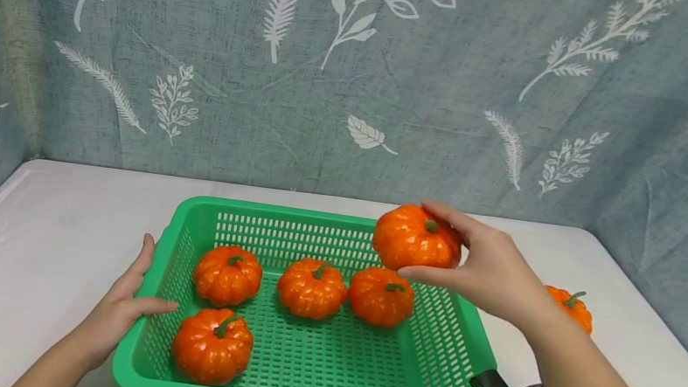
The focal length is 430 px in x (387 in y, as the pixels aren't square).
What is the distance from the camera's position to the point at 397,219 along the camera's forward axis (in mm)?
438

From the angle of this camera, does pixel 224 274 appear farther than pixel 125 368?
Yes

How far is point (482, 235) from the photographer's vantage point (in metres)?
0.399

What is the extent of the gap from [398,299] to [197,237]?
0.258 metres

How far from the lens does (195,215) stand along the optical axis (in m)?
0.510

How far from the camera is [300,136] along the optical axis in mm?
673

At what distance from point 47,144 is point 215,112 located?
0.965 feet

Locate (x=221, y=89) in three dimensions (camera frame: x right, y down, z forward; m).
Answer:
(-0.173, -0.164, 0.589)

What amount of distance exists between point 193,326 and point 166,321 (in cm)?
3.1

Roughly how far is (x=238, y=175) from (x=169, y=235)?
252mm

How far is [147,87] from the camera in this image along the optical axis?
22.94 inches

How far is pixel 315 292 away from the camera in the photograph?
52.5cm

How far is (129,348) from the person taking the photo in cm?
36.4

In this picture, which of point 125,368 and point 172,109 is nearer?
point 125,368

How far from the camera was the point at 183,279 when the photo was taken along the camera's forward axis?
502mm

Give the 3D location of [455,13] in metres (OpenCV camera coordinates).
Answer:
(0.141, -0.256, 0.559)

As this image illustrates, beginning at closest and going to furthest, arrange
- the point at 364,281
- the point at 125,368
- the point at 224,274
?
the point at 125,368, the point at 224,274, the point at 364,281

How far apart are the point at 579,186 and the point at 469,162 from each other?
0.630 ft

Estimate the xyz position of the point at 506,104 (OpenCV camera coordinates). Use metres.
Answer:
(0.236, -0.146, 0.665)

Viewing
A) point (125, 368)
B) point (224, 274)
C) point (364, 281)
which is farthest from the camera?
point (364, 281)

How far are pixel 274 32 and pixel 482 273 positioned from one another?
1.291 ft

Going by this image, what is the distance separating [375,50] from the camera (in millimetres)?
587

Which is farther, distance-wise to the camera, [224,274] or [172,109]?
[172,109]
